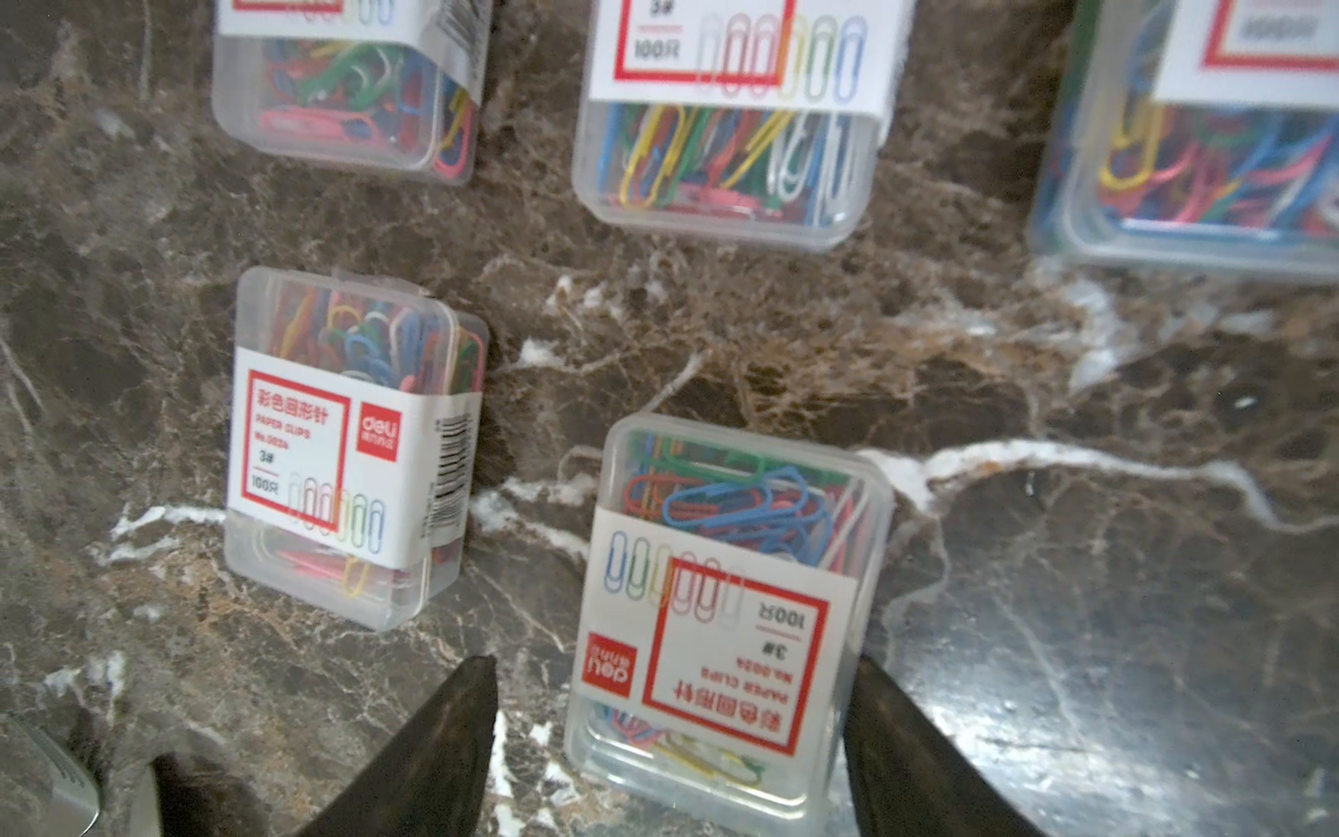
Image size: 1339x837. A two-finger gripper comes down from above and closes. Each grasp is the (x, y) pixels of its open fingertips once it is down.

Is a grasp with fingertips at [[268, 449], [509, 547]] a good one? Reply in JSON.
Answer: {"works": true}

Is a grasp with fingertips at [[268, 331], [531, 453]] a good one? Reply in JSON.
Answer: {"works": true}

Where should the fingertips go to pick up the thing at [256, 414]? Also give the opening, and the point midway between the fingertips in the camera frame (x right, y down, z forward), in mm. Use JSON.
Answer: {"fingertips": [[264, 258], [554, 374]], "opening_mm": 86, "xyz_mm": [-65, -24, 115]}

